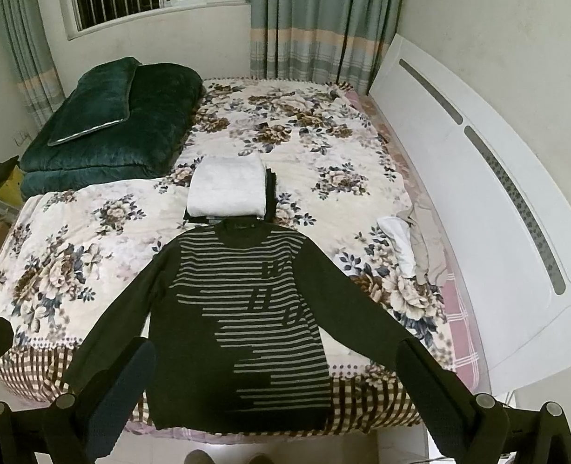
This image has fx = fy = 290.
The Euclidean distance from the surface at (290,97) to the white headboard @ (487,183) measures 3.7 ft.
From the viewpoint of this photo, the surface at (366,101) is 5.5 ft away.
Between the white headboard @ (487,183) and the surface at (225,110), the more distant from the lens is the surface at (225,110).
The distance between the lens and the surface at (84,258) is 2.6 ft.
The distance from the camera to the surface at (416,122) comes out to 4.1 ft.
